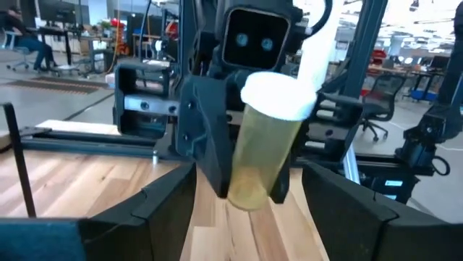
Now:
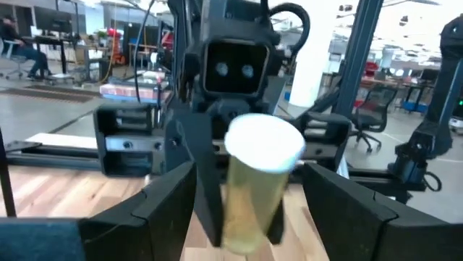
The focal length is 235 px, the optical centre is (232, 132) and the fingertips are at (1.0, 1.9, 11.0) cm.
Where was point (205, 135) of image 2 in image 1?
[220, 100]
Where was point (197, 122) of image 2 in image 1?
[213, 87]
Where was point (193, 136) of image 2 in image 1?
[208, 99]
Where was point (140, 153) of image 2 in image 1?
[155, 116]
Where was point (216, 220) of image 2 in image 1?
[225, 175]
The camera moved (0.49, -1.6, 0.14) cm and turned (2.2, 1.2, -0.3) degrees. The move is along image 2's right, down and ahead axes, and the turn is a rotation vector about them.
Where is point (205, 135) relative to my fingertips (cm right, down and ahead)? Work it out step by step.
Match in image 1: (220, 100)
Lens distortion: small
Corrected for the turn = (220, 100) rotated by (-2.2, -1.2, 0.3) degrees = (215, 109)
Parallax in y = 109 - 135 = -26 px
Pixels from centre = 109 - 132 = -23 px
Depth = (focal length * move down - pixels from centre * move ahead) / parallax = (235 * (-1.6) - (-23) * 0.14) / (-26) = (-376 - (-3.22)) / (-26) = -372.78 / (-26) = 14.3 cm
Right of the camera = (x - centre x) * depth / focal length = (205 - 232) * 14.3 / 235 = -1.6 cm
Down from the camera = (y - centre y) * depth / focal length = (135 - 132) * 14.3 / 235 = 0.2 cm
From the fingertips = (right, down, depth) - fingertips = (-1.6, 0.2, 14.3) - (1.0, 1.9, 11.0) = (-2.6, -1.7, 3.3) cm
Between the fingers? no
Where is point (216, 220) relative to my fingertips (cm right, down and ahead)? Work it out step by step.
Match in image 1: (225, 175)
Lens distortion: small
Corrected for the turn = (225, 175) rotated by (-2.2, -1.2, 0.3) degrees = (220, 184)
Parallax in y = 184 - 220 = -36 px
Pixels from centre = 184 - 132 = 52 px
Depth = (focal length * move down - pixels from centre * move ahead) / parallax = (235 * (-1.6) - 52 * 0.14) / (-36) = (-376 - 7.28) / (-36) = -383.28 / (-36) = 10.6 cm
Right of the camera = (x - centre x) * depth / focal length = (216 - 232) * 10.6 / 235 = -0.7 cm
Down from the camera = (y - centre y) * depth / focal length = (220 - 132) * 10.6 / 235 = 4.0 cm
From the fingertips = (right, down, depth) - fingertips = (-0.7, 4.0, 10.6) - (1.0, 1.9, 11.0) = (-1.7, 2.1, -0.4) cm
Between the fingers? no
